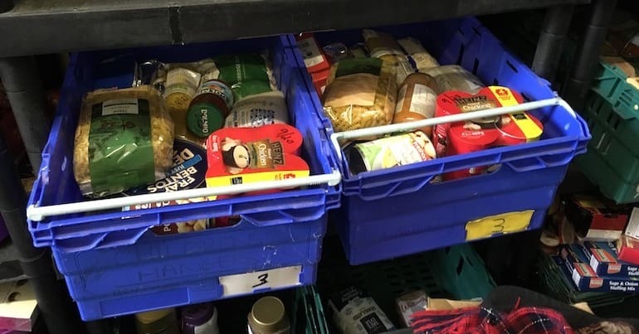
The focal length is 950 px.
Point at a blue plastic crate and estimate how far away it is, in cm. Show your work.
Location: (193, 258)
Edge pixels: (34, 243), (338, 186)
Apparent size = sqrt((338 - 34)^2 + (243 - 186)^2) = 309 px
Actual size ≈ 40.2 cm
Depth = focal length * actual size / apparent size = 950 * 40.2 / 309 = 123.6 cm
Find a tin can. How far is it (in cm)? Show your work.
Location: (391, 152)
Edge pixels: (348, 160), (432, 145)
Apparent size = sqrt((432 - 348)^2 + (160 - 145)^2) = 85 px
Actual size ≈ 11.6 cm
Depth = focal length * actual size / apparent size = 950 * 11.6 / 85 = 129.6 cm
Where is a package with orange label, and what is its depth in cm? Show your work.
Location: (254, 155)
Edge pixels: (207, 159), (299, 151)
Apparent size = sqrt((299 - 207)^2 + (159 - 151)^2) = 92 px
Actual size ≈ 12.2 cm
Depth = focal length * actual size / apparent size = 950 * 12.2 / 92 = 126.0 cm
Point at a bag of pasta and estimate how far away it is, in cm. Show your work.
Location: (122, 141)
Edge pixels: (87, 195), (154, 89)
Apparent size = sqrt((154 - 87)^2 + (195 - 89)^2) = 125 px
Actual size ≈ 16.9 cm
Depth = focal length * actual size / apparent size = 950 * 16.9 / 125 = 128.4 cm
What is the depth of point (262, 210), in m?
1.18
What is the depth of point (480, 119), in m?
1.33
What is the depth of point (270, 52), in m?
1.57
